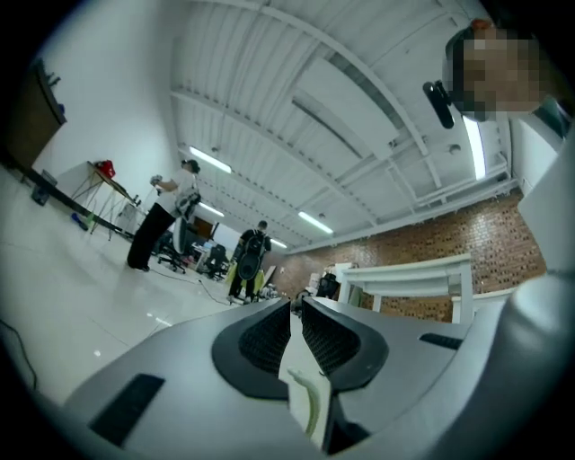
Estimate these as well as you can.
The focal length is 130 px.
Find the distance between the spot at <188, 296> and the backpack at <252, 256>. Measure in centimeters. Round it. 124 cm.
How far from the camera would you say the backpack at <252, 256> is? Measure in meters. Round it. 2.38 m.
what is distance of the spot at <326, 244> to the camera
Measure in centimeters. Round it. 488 cm.
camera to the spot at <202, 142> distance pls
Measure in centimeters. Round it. 276 cm.
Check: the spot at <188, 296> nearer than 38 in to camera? No.
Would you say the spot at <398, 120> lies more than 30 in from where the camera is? Yes.
